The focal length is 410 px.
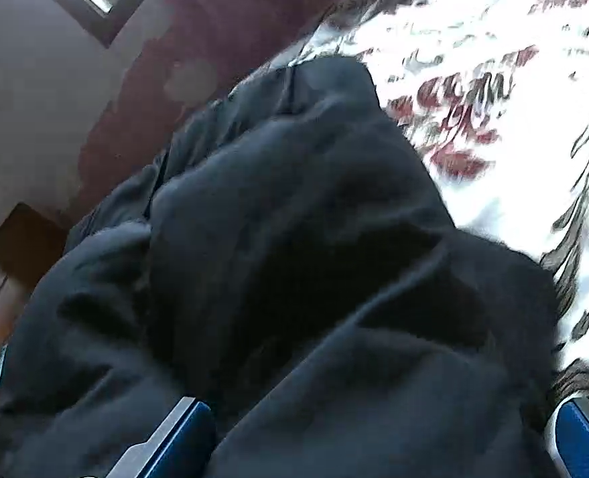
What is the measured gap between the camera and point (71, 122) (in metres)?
1.375

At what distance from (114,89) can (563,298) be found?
1.475 meters

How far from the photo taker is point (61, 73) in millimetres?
1250

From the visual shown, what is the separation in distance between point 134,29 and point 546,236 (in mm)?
1364

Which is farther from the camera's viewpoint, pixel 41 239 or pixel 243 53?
pixel 41 239

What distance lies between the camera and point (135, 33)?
1141 millimetres

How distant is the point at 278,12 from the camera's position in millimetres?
989

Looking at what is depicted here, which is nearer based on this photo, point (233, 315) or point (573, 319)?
point (573, 319)

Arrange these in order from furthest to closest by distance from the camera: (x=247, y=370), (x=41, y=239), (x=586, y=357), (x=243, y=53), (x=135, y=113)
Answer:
(x=41, y=239), (x=135, y=113), (x=243, y=53), (x=247, y=370), (x=586, y=357)

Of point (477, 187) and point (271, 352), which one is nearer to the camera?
point (271, 352)

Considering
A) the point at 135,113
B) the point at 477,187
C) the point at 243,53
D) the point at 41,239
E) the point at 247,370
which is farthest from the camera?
the point at 41,239

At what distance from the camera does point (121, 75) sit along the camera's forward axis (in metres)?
1.240

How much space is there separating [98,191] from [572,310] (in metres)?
1.718

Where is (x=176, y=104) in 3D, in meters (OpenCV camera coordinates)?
(-0.405, -0.443, 1.280)

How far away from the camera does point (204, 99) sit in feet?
4.096

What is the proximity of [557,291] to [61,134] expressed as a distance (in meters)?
1.707

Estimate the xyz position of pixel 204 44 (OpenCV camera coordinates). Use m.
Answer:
(-0.290, -0.570, 1.101)

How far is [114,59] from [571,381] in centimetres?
147.2

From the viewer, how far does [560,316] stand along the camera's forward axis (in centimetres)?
11.2

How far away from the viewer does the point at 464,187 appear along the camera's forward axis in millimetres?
186

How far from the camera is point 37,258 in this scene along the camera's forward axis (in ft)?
5.027

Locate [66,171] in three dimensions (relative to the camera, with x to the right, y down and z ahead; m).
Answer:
(-0.962, -0.296, 1.511)

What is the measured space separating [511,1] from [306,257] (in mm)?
423
